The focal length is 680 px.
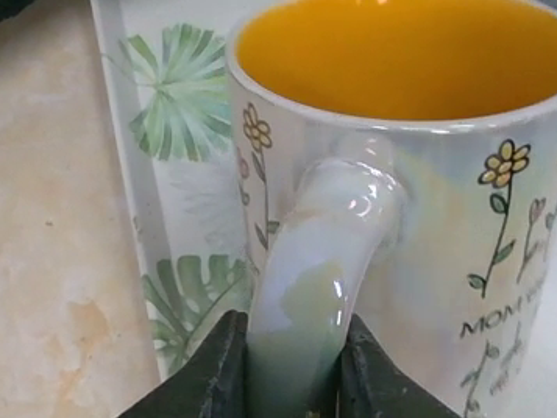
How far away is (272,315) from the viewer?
119 millimetres

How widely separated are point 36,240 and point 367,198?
190 mm

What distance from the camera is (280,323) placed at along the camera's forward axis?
119 mm

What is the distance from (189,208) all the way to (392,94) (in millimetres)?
109

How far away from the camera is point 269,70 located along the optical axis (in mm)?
182

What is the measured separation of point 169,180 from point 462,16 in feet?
0.47

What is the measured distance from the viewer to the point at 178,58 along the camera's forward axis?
30.9 centimetres

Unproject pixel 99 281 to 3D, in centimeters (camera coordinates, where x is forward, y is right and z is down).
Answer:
(27.2, -7.2, 2.9)

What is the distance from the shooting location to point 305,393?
0.12m

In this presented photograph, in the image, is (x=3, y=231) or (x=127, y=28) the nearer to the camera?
(x=3, y=231)

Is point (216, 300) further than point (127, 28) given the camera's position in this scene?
No

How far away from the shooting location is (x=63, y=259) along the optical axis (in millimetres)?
275

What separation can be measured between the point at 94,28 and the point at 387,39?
17.5 centimetres

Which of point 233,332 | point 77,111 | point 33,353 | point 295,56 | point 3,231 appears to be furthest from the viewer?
point 77,111

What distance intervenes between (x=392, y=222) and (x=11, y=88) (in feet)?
0.76

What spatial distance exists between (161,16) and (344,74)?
0.15m

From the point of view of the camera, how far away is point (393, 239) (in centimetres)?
13.8

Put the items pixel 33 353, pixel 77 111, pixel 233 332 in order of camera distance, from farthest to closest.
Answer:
pixel 77 111 > pixel 33 353 > pixel 233 332

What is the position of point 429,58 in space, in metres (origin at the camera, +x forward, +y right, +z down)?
(0.196, 0.044, -0.043)

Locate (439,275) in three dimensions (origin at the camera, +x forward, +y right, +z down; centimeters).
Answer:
(14.8, 3.5, 1.5)

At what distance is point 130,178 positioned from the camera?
26.9 centimetres

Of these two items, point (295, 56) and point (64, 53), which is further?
point (64, 53)

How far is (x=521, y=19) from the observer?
0.572 feet
